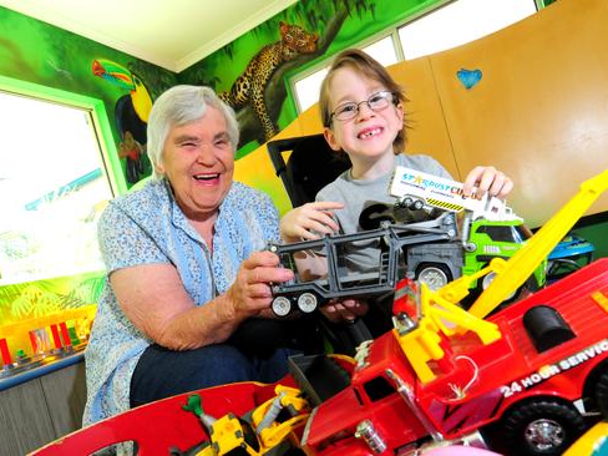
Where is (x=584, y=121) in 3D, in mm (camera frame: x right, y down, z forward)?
(1299, -493, 2058)

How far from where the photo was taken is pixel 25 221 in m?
2.99

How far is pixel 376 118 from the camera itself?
1144 mm

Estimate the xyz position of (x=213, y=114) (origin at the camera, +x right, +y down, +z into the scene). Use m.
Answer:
(-0.26, -0.33, 1.27)

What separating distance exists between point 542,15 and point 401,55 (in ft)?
4.52

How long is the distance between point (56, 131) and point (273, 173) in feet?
6.25

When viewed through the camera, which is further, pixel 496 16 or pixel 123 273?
pixel 496 16

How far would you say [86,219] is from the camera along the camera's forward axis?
135 inches

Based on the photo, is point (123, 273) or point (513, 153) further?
point (513, 153)

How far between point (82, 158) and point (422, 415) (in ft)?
12.2

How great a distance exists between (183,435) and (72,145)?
11.2 ft

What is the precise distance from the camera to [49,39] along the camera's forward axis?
3366mm

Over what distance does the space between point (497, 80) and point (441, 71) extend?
0.90 feet

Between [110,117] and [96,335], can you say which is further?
[110,117]

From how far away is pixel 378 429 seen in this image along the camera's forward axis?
0.49 m

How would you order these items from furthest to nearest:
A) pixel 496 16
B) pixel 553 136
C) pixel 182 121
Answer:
pixel 496 16 → pixel 553 136 → pixel 182 121

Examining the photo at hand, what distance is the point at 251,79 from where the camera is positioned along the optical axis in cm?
404

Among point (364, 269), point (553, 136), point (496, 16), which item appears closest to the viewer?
point (364, 269)

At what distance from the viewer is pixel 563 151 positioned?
2107 millimetres

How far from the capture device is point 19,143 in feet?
10.3

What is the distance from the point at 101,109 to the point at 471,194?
145 inches

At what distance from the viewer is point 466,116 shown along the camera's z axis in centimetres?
226

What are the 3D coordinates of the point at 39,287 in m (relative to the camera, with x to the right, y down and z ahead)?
(-1.70, 0.38, 2.83)
